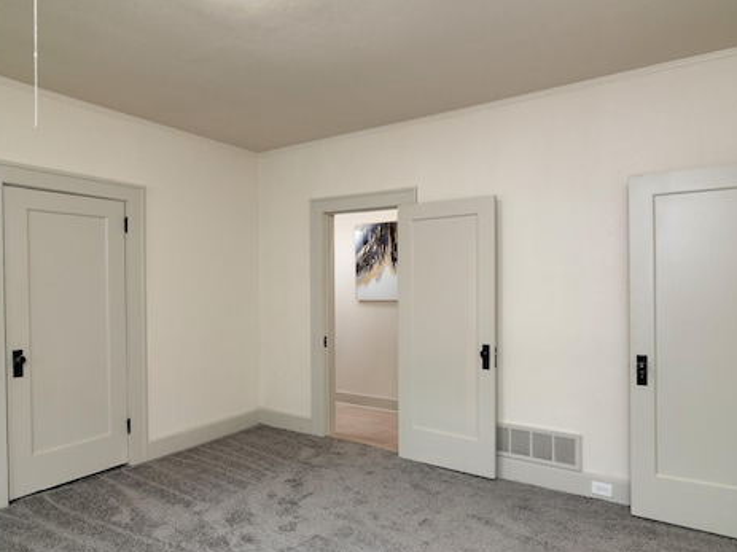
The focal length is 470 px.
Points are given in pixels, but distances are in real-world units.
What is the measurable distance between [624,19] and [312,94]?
201 centimetres

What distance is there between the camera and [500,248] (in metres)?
3.56

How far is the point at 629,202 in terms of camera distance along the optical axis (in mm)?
2862

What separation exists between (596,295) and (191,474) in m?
3.24

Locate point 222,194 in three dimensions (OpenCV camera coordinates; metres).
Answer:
(-1.42, -0.79, 4.72)

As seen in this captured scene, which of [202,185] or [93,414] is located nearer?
[93,414]

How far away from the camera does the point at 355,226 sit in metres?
6.08

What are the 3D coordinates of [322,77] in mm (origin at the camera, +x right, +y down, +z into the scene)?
(-298, -1310, 3178)

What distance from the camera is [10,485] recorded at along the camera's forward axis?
321cm

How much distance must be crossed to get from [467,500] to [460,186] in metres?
2.31

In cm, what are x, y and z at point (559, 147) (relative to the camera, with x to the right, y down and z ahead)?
(136, -91, 332)

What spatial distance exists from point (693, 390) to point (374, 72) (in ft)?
9.01

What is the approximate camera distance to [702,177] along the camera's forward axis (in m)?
2.65

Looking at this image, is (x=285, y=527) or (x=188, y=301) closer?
(x=285, y=527)

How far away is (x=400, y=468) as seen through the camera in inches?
145

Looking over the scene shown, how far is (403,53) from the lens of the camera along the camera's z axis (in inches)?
112

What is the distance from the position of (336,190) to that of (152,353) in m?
2.17

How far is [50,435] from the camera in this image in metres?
3.46

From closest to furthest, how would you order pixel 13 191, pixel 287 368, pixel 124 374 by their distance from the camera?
pixel 13 191, pixel 124 374, pixel 287 368

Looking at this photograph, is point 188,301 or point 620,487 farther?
point 188,301

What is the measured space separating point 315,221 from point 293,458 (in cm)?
217

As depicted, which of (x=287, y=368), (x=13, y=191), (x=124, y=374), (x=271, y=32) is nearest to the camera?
(x=271, y=32)

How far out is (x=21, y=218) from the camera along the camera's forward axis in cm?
335
